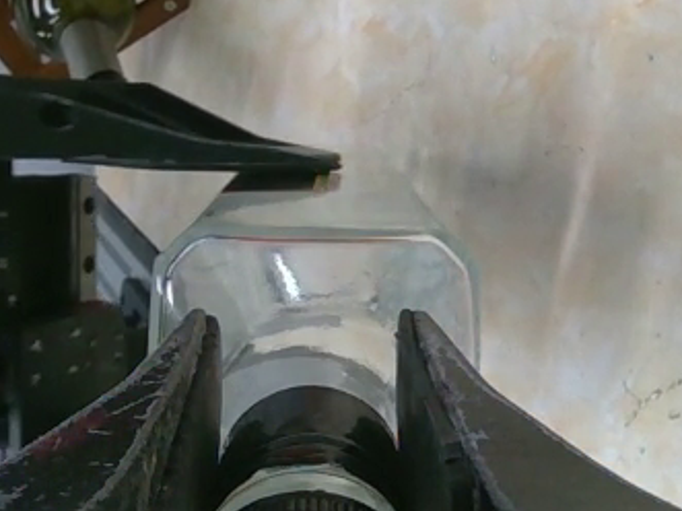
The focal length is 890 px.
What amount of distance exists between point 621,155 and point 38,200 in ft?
0.592

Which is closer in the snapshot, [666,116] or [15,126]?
[15,126]

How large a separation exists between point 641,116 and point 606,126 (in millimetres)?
13

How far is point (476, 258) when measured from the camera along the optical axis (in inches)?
12.70

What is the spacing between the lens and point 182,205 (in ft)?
1.960

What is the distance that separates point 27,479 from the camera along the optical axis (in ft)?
0.252

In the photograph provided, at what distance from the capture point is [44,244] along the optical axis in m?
0.284

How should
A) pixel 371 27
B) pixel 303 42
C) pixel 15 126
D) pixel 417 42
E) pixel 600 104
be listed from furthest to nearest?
pixel 303 42, pixel 371 27, pixel 417 42, pixel 600 104, pixel 15 126

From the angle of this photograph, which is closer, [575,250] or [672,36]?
[672,36]

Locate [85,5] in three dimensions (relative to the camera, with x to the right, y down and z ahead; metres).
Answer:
(-0.149, -0.147, 0.512)

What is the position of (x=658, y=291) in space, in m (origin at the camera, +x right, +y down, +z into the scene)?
(0.089, 0.010, 0.252)

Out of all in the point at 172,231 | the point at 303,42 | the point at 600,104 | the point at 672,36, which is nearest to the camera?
the point at 672,36

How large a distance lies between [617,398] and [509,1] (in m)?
0.140

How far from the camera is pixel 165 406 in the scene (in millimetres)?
100

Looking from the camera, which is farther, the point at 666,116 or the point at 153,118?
the point at 153,118

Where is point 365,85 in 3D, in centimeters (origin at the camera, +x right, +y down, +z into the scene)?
(1.1, -7.6, 39.3)

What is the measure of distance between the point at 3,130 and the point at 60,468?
0.167 metres

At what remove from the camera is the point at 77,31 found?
0.492 metres

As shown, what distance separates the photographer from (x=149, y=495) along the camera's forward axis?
0.076m

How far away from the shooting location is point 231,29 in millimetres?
526

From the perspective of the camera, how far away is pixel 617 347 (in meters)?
0.265

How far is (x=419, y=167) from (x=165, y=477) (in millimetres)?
283

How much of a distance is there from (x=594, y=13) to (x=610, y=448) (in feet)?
0.435
